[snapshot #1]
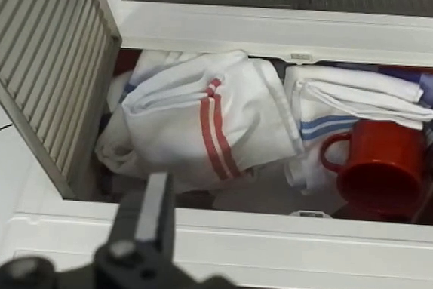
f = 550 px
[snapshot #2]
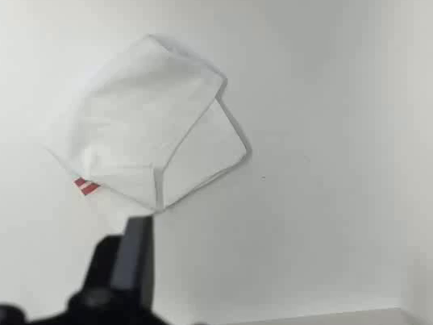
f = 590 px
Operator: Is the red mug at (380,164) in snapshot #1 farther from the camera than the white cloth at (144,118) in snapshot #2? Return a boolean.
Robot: false
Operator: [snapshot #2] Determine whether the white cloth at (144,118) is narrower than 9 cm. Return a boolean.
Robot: false
